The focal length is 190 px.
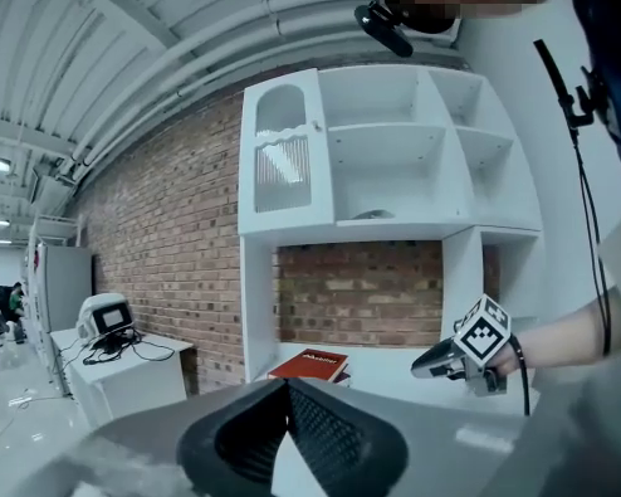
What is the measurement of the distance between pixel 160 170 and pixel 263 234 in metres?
1.214

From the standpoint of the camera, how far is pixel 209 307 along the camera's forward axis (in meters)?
0.906

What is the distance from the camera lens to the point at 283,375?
1.484 feet

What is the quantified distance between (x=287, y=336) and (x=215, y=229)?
680 mm

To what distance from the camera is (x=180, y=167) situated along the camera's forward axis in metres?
1.080

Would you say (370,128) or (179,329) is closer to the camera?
(370,128)

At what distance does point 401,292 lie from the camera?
0.755 metres

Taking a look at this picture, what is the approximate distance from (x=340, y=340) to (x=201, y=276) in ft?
2.633

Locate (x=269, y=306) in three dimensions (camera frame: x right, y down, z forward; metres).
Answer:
(-0.162, 0.233, 0.725)

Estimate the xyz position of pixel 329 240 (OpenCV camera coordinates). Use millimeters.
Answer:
(77, -30, 756)

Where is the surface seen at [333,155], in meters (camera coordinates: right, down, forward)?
(0.093, -0.354, 0.711)

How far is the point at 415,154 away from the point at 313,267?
610 mm

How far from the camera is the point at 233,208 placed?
95.3 cm

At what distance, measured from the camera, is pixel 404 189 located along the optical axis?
0.744 meters

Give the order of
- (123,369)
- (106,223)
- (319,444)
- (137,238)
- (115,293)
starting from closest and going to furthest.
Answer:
(319,444)
(123,369)
(115,293)
(137,238)
(106,223)

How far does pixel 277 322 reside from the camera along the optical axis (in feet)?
2.717

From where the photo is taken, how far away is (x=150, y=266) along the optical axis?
1039mm

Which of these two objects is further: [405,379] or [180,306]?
[180,306]

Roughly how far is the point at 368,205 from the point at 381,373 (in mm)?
647

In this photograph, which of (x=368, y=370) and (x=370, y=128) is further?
(x=368, y=370)

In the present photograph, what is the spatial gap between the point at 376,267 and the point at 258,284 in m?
0.485

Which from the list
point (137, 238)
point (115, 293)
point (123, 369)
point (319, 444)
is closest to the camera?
point (319, 444)

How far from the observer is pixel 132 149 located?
1286 millimetres
